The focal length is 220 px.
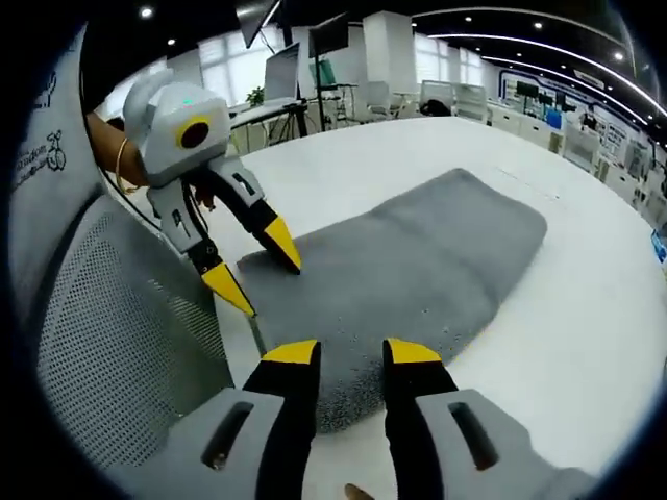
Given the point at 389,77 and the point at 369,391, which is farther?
the point at 389,77

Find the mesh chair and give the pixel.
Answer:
(125, 355)

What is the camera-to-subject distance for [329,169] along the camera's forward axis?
419 millimetres

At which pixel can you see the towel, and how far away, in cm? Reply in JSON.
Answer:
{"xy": [417, 261], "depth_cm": 20.8}

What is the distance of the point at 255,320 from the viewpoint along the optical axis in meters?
0.17

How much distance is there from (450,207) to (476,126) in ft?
2.66

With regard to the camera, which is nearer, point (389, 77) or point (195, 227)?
point (195, 227)

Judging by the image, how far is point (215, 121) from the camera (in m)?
0.12

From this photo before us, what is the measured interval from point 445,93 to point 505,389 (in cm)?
315.8

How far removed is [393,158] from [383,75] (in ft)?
13.92

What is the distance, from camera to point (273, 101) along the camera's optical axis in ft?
2.41

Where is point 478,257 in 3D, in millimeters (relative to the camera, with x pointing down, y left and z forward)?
(15, -141, 203)

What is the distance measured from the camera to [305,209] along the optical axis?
12.21 inches

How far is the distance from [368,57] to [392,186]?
15.593 ft

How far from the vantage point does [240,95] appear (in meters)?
3.27

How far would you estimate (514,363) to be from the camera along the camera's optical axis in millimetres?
119

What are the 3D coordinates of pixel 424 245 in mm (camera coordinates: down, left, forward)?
(2, -85, 225)

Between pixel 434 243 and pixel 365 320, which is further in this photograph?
pixel 434 243

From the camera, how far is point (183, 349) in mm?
143
